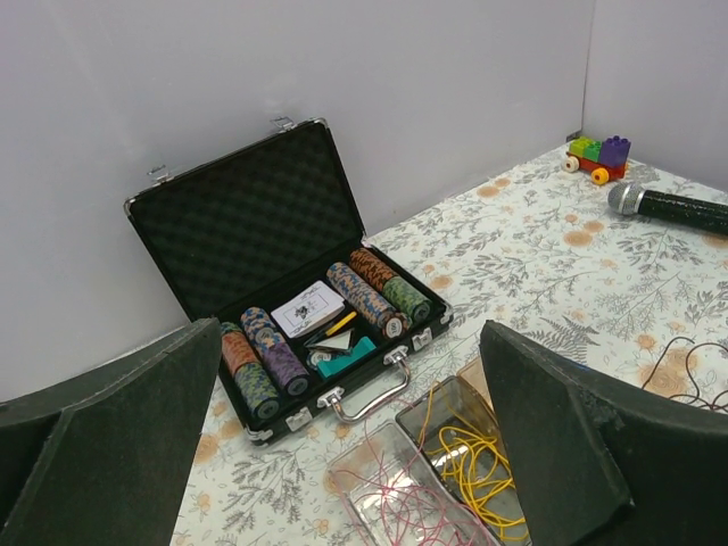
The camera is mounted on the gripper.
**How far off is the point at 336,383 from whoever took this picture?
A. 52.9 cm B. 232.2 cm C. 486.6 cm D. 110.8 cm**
A

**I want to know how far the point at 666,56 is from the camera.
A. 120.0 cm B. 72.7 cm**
B

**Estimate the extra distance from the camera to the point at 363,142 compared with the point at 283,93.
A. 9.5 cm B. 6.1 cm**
A

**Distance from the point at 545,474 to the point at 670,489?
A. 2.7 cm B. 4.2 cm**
B

